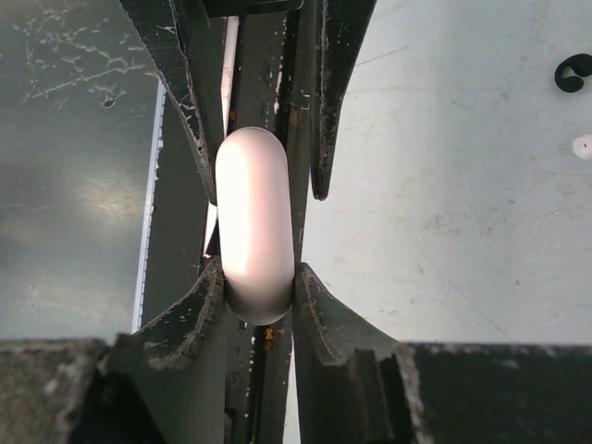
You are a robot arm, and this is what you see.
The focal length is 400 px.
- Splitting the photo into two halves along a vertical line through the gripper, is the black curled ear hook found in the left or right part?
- right
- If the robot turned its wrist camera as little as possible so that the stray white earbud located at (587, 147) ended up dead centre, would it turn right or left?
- right
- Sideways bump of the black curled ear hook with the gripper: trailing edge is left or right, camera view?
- left
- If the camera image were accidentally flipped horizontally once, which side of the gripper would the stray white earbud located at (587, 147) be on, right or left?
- left
